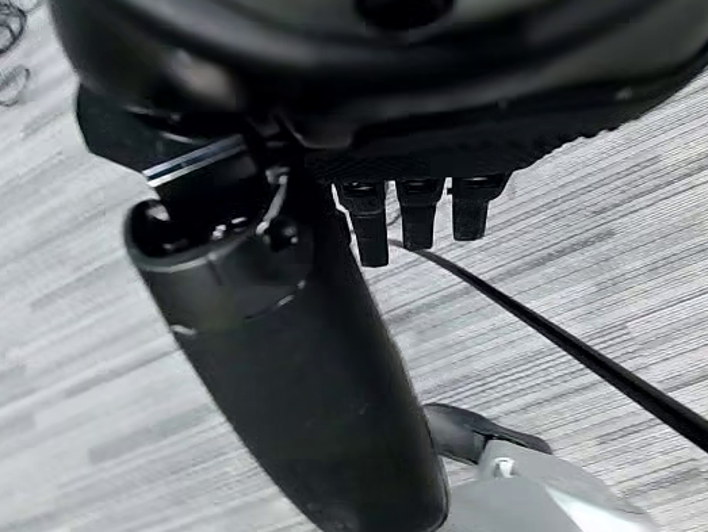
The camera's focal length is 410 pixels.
[request] Depth-wise, the spot at pixel (339, 253) or the spot at pixel (584, 451): which comes first?
a. the spot at pixel (339, 253) b. the spot at pixel (584, 451)
[reply] a
[request] The spot at pixel (50, 184) or the spot at pixel (627, 119), farther from camera?
a. the spot at pixel (50, 184) b. the spot at pixel (627, 119)
[reply] a
[request] Which one is less deep in the scene, the spot at pixel (88, 214) or the spot at pixel (339, 464)?
a. the spot at pixel (339, 464) b. the spot at pixel (88, 214)
[reply] a
[request] The spot at pixel (584, 451) and the spot at pixel (339, 253): distance?
a. 653 millimeters b. 1214 millimeters c. 352 millimeters d. 2254 millimeters
[reply] a
